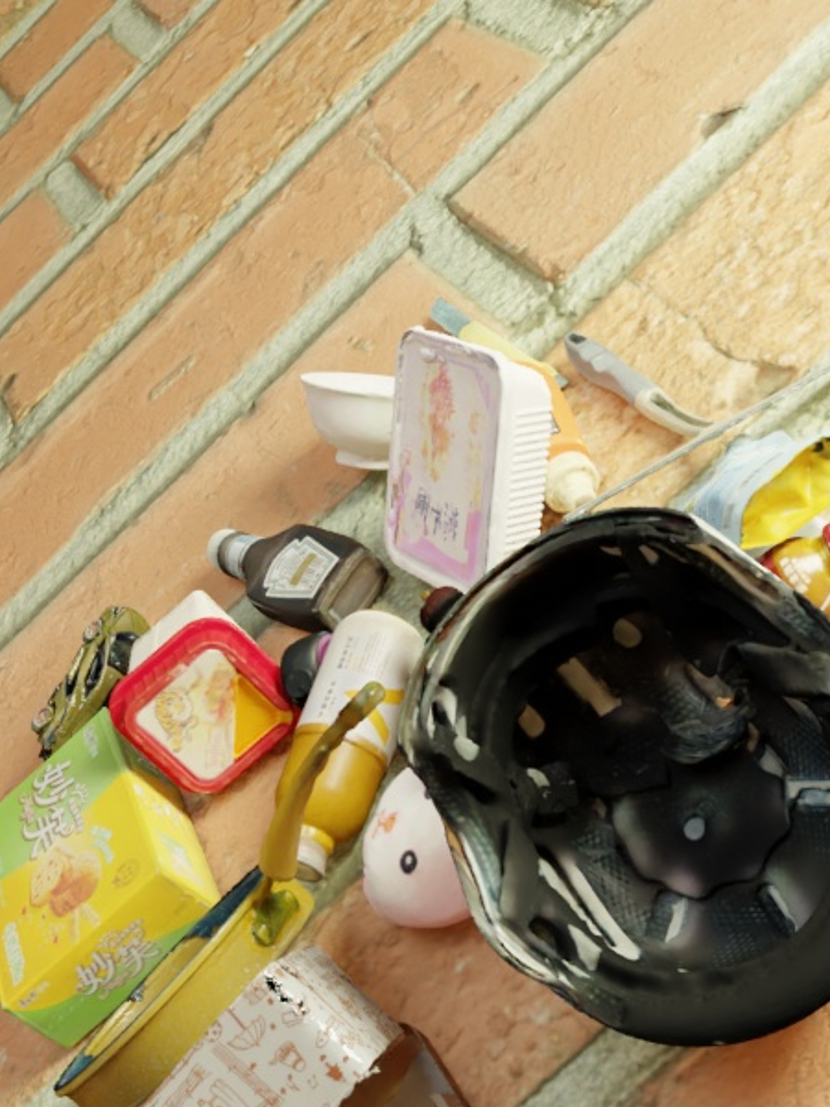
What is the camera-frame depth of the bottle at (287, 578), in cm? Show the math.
Opposite edges: (208, 541), (380, 595)
Actual size across the view ≈ 14.1 cm
Size in pixels = √((380 - 208)² + (595 - 541)²) = 180 px
Focal length ≈ 1690 px
Depth = focal length · actual size / size in pixels = 1690 · 14.1 / 180 = 132.4 cm
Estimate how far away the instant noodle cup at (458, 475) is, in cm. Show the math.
Opposite edges: (480, 346), (451, 587)
Actual size across the view ≈ 16.7 cm
Size in pixels = √((480 - 451)² + (587 - 346)²) = 243 px
Depth = focal length · actual size / size in pixels = 1690 · 16.7 / 243 = 116.1 cm
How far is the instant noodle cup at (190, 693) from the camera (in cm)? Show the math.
Opposite edges: (140, 637), (259, 761)
Actual size across the view ≈ 12.8 cm
Size in pixels = √((259 - 140)² + (761 - 637)²) = 172 px
Depth = focal length · actual size / size in pixels = 1690 · 12.8 / 172 = 125.8 cm
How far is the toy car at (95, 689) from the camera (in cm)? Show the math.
Opposite edges: (132, 609), (43, 758)
Actual size across the view ≈ 14.1 cm
Size in pixels = √((132 - 43)² + (758 - 609)²) = 174 px
Depth = focal length · actual size / size in pixels = 1690 · 14.1 / 174 = 136.9 cm
